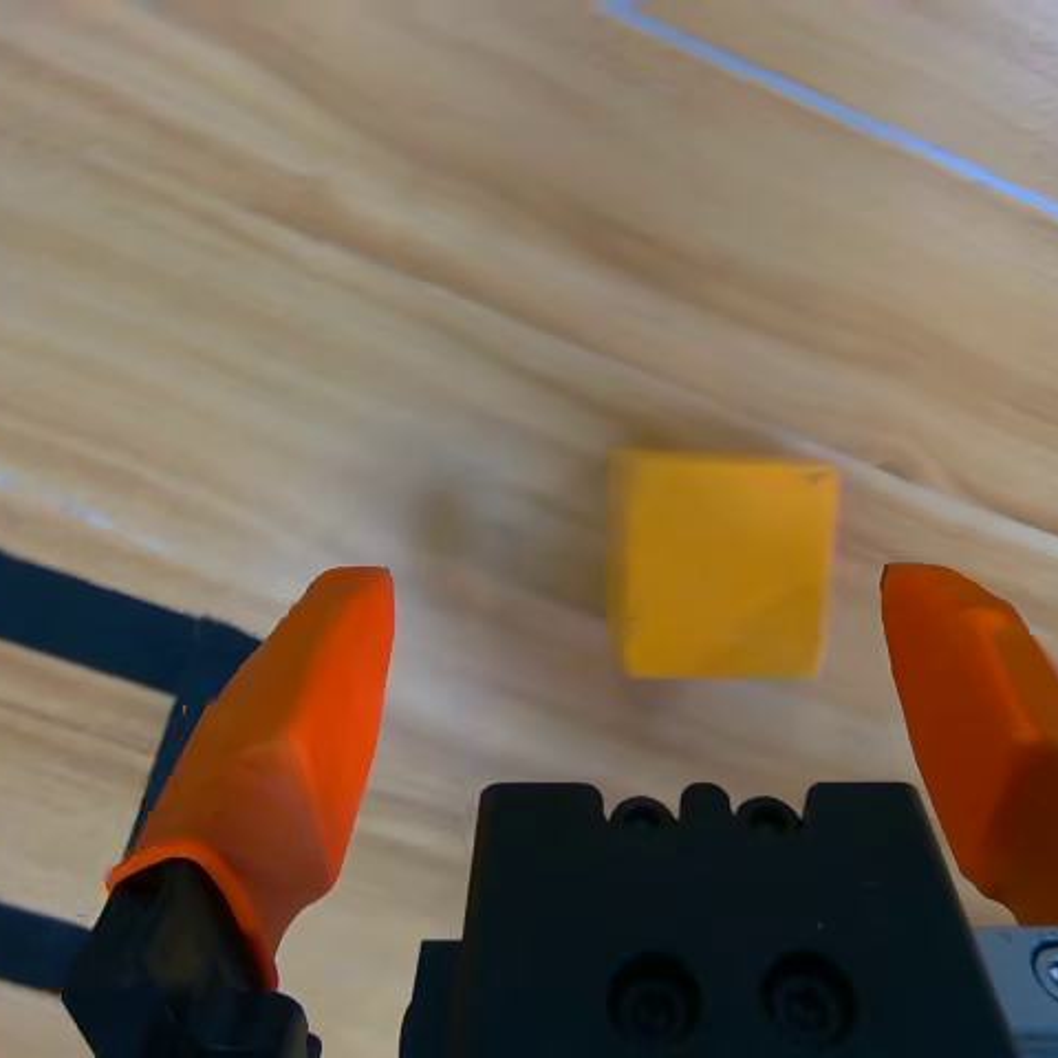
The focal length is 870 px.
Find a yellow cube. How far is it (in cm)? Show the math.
Location: (726, 538)
Edges: (722, 674), (726, 456)
Size in pixels = √((726 − 722)² + (674 − 456)²) = 218 px
Real size ≈ 4.1 cm
Distance from the camera = focal length × real size ÷ size in pixels = 870 × 4.1 ÷ 218 = 16.4 cm
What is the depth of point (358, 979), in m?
0.211
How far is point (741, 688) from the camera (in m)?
0.205
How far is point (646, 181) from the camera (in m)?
0.184
